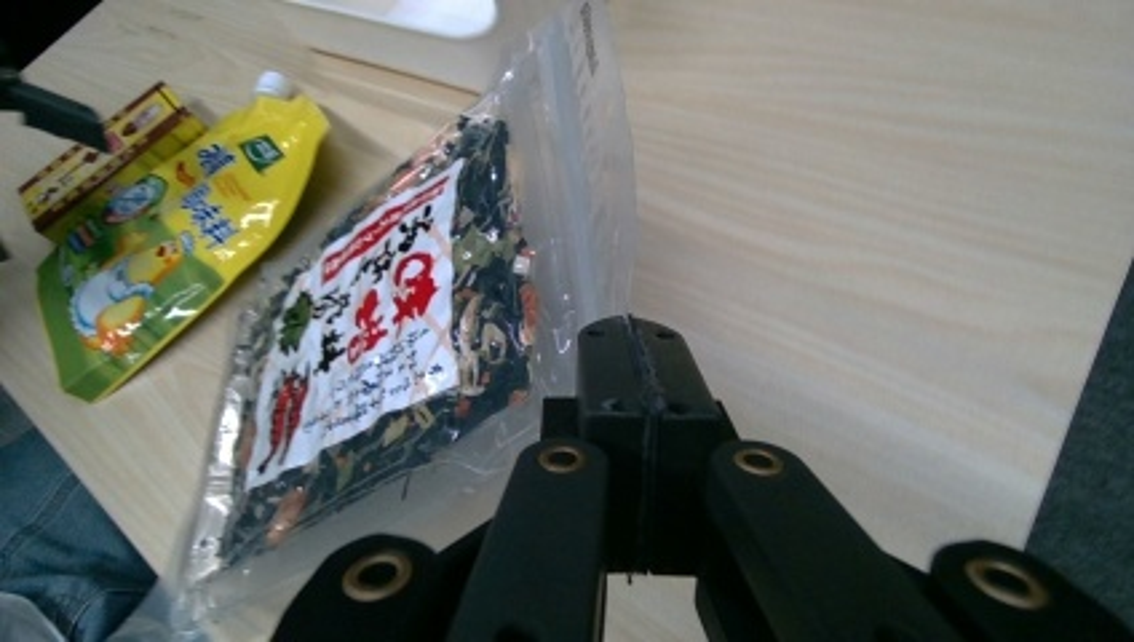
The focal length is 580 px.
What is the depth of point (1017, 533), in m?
0.179
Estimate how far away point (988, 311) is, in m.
0.213
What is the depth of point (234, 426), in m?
0.280
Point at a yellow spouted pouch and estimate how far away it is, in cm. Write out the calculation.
Pixel: (191, 223)
Edges: (53, 348), (317, 109)
Span in the image = sqrt((317 - 53)^2 + (348 - 109)^2) = 356 px
Physical span ≈ 19.9 cm
Distance = focal length * physical span / span in the image = 580 * 19.9 / 356 = 32.4 cm
